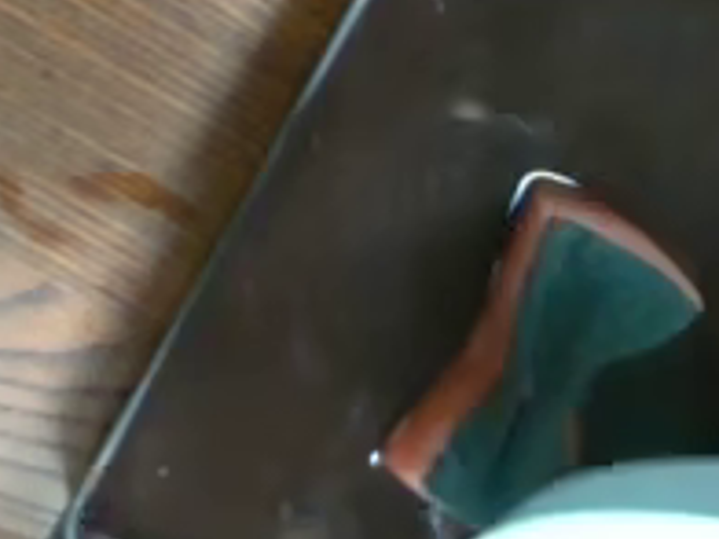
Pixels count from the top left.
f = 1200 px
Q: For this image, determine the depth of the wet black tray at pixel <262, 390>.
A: Estimated at 34.7 cm.
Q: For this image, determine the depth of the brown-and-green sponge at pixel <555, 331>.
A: Estimated at 34.1 cm.
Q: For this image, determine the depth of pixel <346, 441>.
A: Estimated at 35.6 cm.
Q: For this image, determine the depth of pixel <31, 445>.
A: Estimated at 34.8 cm.
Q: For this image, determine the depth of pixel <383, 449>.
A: Estimated at 35.8 cm.
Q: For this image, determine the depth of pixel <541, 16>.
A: Estimated at 32.3 cm.
